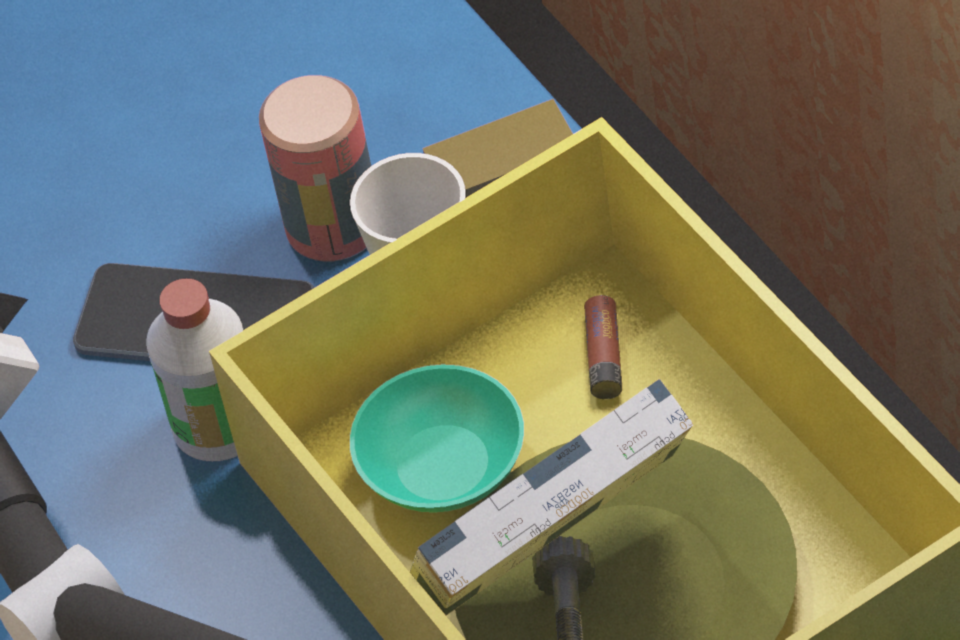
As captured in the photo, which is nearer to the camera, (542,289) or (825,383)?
(825,383)

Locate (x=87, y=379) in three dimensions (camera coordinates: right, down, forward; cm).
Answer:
(-26.0, 3.9, 256.4)

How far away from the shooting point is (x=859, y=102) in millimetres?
2997

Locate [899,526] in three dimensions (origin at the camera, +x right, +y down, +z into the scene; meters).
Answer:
(0.259, 0.127, 2.391)

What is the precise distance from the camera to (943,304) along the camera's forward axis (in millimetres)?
3056

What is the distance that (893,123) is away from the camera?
9.706 feet

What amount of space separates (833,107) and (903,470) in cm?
76.1

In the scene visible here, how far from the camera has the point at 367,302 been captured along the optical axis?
246.3 centimetres

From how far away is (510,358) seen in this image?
253.2 cm

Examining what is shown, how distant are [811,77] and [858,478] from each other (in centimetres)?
71.1

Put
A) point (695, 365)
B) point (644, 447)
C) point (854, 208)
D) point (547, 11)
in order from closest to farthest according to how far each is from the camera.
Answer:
point (644, 447)
point (695, 365)
point (854, 208)
point (547, 11)

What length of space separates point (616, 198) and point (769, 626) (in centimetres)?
32.5

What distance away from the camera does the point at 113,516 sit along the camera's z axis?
249.4cm

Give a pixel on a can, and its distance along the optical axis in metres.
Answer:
(316, 163), 2.517 metres

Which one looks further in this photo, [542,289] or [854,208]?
[854,208]

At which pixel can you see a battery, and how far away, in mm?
(603, 347), 2502 mm

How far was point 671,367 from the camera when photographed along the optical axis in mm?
2512

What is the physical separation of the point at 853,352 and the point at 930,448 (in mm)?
119

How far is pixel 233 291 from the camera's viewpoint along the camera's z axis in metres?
2.585
